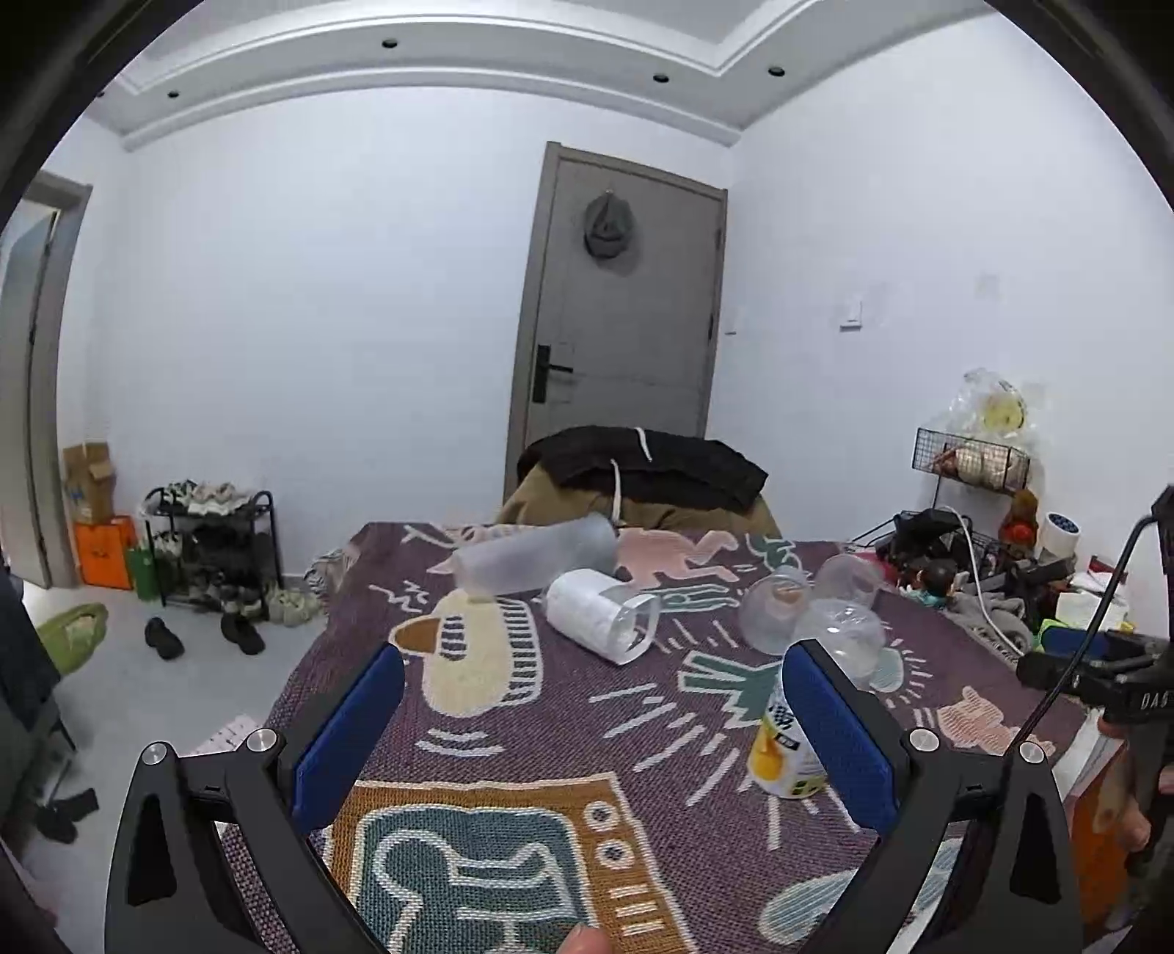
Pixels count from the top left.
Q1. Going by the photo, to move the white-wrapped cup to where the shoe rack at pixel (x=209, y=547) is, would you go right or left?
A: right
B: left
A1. B

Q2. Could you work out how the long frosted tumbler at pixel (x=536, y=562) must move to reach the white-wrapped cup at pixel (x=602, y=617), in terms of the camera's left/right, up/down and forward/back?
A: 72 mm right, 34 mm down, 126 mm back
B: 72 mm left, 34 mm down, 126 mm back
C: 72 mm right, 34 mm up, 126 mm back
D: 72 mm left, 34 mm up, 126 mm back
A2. A

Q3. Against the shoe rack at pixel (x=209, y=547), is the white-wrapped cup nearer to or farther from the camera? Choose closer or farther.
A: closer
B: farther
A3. A

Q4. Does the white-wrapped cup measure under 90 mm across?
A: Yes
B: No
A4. A

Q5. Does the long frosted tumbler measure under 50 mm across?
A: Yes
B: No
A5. B

